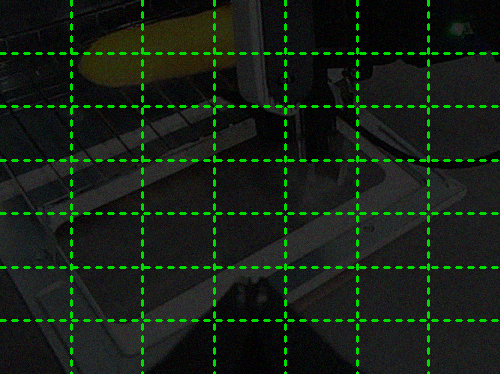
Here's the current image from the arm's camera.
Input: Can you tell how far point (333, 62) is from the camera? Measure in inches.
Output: Around 12.6 inches.
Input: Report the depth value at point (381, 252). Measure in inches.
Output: Around 18.2 inches.
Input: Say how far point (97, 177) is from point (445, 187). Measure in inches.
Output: Around 9.5 inches.
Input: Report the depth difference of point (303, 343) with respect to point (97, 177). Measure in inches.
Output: Around -13.8 inches.
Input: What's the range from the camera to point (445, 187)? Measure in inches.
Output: Around 17.6 inches.
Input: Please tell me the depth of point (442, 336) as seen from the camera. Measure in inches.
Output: Around 16.6 inches.
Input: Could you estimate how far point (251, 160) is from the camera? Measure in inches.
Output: Around 20.2 inches.
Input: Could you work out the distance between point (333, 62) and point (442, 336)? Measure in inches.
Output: Around 8.1 inches.
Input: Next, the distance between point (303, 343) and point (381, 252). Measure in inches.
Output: Around 14.7 inches.
